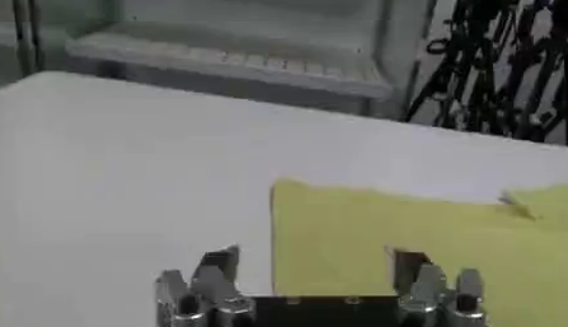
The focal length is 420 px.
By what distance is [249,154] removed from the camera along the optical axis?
1.755ft

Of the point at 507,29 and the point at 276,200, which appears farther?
the point at 507,29

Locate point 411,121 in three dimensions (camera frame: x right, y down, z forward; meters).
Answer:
(0.491, -0.162, 1.612)

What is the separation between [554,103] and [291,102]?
92.4 centimetres

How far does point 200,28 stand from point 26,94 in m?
0.933

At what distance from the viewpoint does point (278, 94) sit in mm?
1539

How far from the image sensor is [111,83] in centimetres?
69.3

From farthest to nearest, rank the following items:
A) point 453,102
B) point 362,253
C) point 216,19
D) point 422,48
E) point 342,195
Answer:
point 216,19 > point 453,102 > point 422,48 > point 342,195 > point 362,253

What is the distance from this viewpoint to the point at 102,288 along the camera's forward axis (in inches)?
12.15

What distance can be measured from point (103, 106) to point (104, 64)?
966 mm

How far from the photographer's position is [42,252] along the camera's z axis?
331 millimetres

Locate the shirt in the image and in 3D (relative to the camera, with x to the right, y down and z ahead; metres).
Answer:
[493, 260], at (0.197, 0.090, 0.390)

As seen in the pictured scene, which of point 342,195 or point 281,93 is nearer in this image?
point 342,195

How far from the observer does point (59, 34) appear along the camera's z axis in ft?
3.674

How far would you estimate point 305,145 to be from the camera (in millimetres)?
582

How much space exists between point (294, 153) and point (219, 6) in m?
1.061

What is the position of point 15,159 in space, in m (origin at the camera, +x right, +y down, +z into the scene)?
(-0.286, -0.004, 0.448)

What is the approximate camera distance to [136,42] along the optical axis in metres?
1.211
